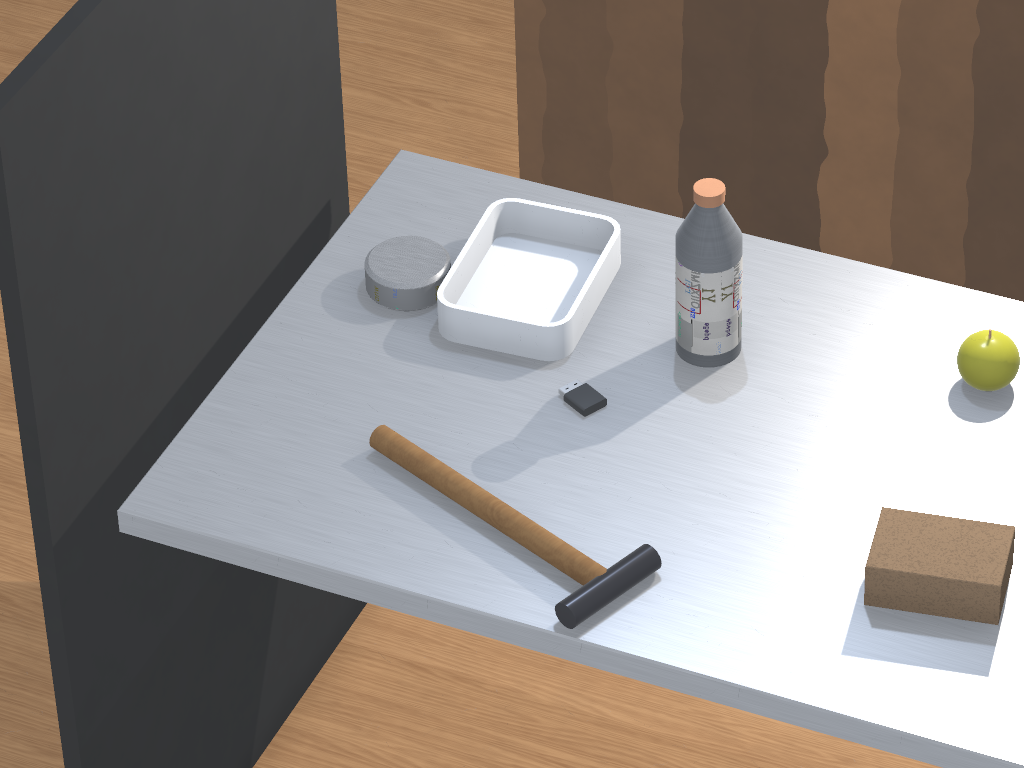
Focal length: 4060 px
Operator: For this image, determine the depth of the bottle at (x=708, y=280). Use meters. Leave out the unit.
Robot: 3.84
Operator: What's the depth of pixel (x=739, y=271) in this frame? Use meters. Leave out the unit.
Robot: 3.86
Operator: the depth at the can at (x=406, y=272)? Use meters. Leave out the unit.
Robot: 3.98
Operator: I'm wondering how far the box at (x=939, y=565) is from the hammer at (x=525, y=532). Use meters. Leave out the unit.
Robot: 0.38
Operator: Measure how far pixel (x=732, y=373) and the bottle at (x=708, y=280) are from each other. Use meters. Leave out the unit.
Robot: 0.11
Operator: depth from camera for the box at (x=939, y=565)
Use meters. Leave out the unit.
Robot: 3.61
